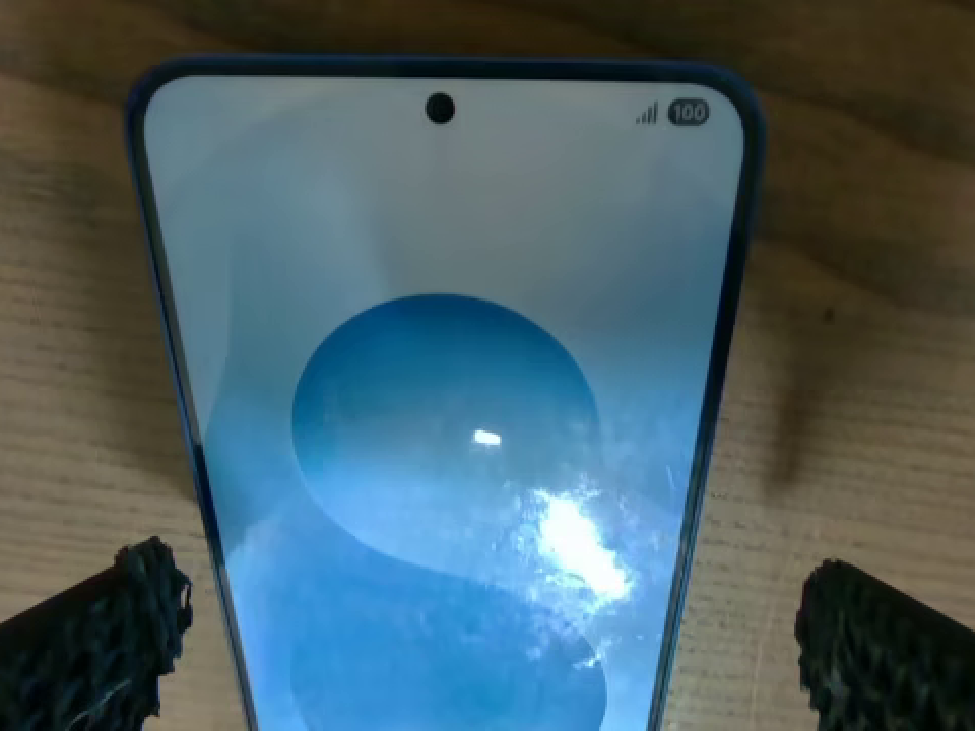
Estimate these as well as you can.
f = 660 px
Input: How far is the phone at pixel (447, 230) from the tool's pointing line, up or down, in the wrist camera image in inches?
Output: 2.0 inches up
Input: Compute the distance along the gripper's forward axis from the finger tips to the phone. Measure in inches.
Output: about 0.4 inches
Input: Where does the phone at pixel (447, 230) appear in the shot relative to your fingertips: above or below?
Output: above
